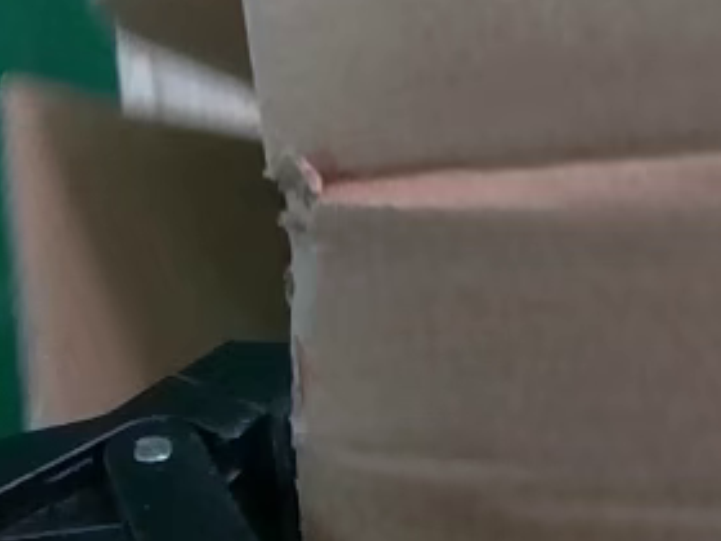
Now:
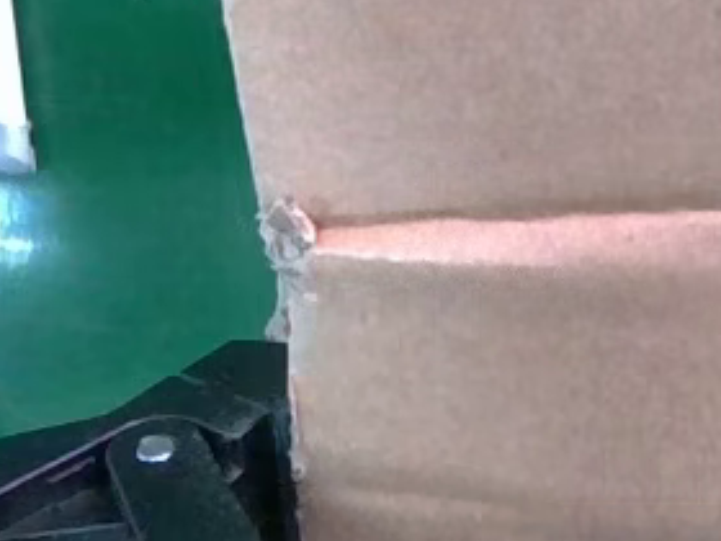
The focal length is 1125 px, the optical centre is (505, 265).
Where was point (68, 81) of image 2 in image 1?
out of view
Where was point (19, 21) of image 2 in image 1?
out of view
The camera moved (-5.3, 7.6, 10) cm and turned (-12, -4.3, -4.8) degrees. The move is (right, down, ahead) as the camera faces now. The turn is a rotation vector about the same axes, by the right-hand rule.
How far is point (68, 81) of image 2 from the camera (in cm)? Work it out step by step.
Same point in image 1: out of view, so can't triangulate
Depth ≈ 137.4 cm
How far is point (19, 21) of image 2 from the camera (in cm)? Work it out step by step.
Same point in image 1: out of view, so can't triangulate
Depth ≈ 137.7 cm
